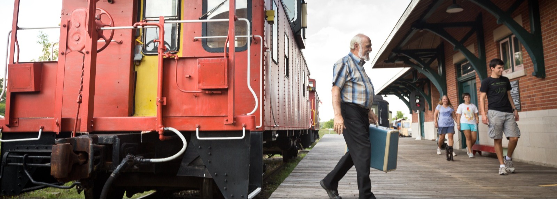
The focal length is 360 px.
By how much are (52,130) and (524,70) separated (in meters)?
8.01

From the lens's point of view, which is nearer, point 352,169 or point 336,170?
point 336,170

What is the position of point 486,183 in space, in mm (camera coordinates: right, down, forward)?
(2709, 1097, 4723)

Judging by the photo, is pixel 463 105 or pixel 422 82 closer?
pixel 463 105

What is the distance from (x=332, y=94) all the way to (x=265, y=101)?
2.67ft

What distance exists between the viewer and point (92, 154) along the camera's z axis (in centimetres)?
284

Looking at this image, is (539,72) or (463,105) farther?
(463,105)

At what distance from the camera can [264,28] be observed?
387 cm

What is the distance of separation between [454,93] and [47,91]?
11.3 m

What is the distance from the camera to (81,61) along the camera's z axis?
3.78 meters

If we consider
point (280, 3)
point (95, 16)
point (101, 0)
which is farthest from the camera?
point (280, 3)

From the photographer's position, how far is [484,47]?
910 cm

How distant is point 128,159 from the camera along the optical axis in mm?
2945

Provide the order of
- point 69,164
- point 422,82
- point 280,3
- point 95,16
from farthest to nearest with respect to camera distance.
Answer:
point 422,82
point 280,3
point 95,16
point 69,164

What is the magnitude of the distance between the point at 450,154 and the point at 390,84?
1153 centimetres

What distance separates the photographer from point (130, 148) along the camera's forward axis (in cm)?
314

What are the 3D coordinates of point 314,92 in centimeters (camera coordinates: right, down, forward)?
(161, -32, 1609)

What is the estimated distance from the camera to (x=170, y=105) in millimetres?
3373

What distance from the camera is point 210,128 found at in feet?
10.7

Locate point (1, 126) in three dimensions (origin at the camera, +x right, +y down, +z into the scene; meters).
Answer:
(-2.65, 0.26, 3.47)

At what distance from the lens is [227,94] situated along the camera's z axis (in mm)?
3260

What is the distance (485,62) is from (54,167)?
9.34 m

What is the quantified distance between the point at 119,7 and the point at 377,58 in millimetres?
9698
